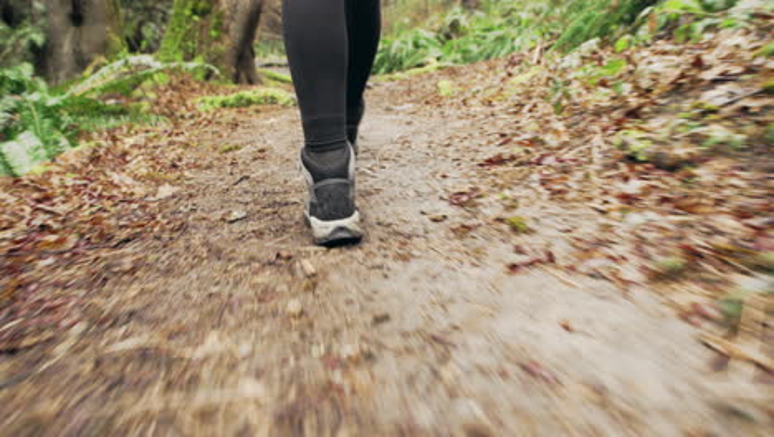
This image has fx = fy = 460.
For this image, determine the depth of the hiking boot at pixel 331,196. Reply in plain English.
The estimated depth of the hiking boot at pixel 331,196 from the camera is 77.8 cm.
